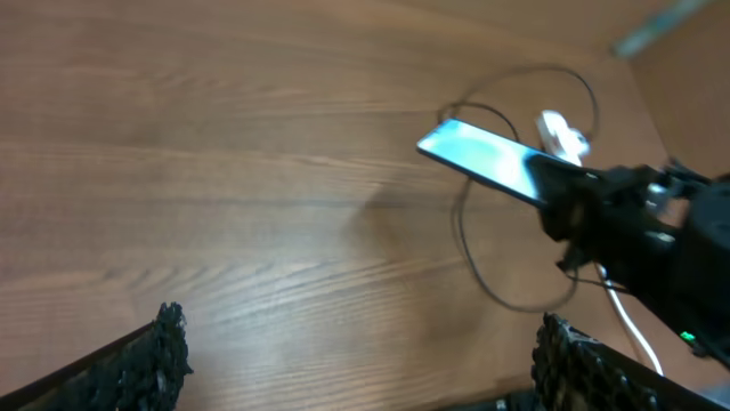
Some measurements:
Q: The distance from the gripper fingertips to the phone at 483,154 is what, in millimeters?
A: 344
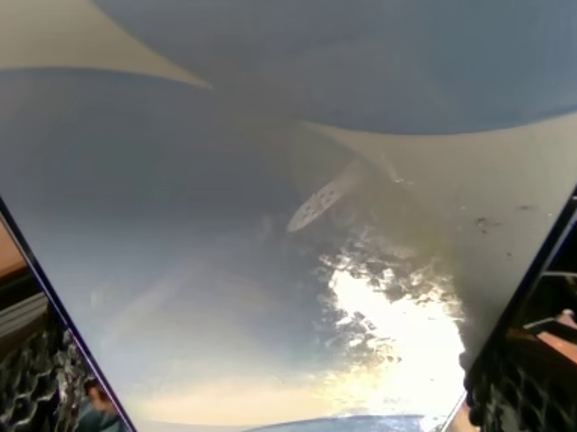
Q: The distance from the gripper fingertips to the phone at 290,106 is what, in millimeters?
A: 53
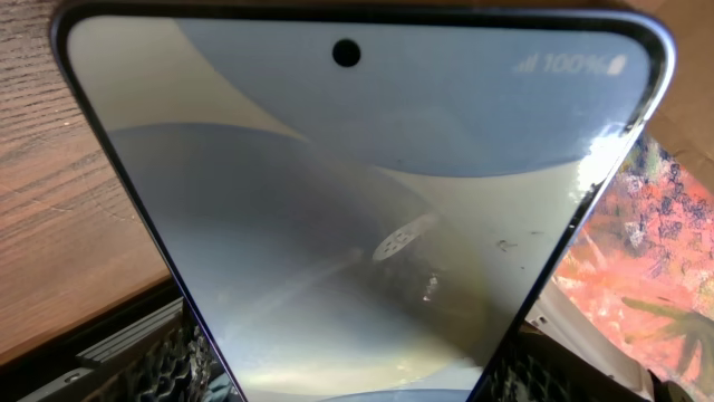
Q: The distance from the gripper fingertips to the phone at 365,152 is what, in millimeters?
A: 56
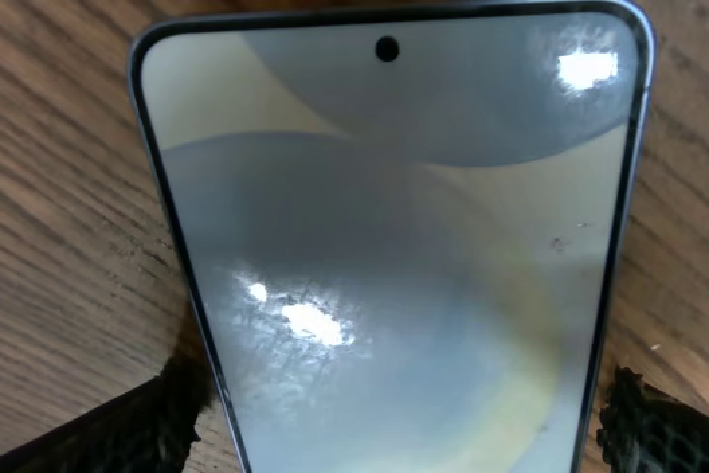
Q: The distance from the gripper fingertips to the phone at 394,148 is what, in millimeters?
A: 56
